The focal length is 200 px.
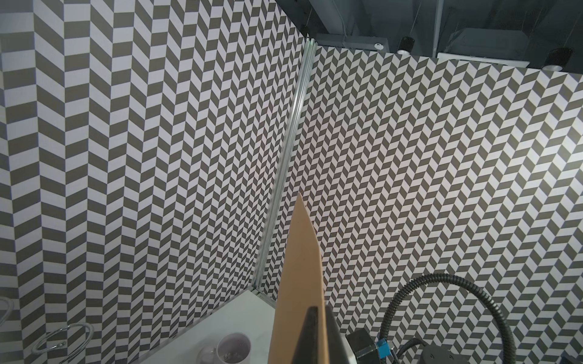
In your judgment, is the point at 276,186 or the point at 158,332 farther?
the point at 276,186

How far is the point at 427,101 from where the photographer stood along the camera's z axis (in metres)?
0.588

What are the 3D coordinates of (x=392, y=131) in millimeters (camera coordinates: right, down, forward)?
(259, -188, 632)

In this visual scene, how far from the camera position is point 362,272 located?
2.303ft

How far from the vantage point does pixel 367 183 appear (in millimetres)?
675

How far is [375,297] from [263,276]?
46.5cm

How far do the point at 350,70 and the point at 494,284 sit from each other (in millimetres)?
722

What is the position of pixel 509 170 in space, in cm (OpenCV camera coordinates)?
(51.4, -6.4, 52.2)

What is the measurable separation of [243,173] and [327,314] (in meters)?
0.626

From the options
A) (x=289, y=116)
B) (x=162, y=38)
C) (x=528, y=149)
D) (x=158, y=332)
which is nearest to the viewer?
(x=162, y=38)

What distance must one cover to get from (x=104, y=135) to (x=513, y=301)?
0.983m

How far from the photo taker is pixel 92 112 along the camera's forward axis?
0.332 meters

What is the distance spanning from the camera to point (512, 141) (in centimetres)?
51.5

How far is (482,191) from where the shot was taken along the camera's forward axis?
1.803 ft

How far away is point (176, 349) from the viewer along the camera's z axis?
1.902 feet

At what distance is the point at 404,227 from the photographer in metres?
0.637

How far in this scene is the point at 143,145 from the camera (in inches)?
15.92

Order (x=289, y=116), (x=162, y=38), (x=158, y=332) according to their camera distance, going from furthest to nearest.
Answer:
(x=289, y=116), (x=158, y=332), (x=162, y=38)

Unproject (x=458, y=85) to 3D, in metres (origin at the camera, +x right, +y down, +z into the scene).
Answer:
(0.406, -0.282, 0.554)

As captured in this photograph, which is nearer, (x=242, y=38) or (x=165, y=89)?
(x=165, y=89)

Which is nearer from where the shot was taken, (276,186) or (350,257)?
(350,257)

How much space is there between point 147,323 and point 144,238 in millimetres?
238

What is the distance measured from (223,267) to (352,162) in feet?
1.857
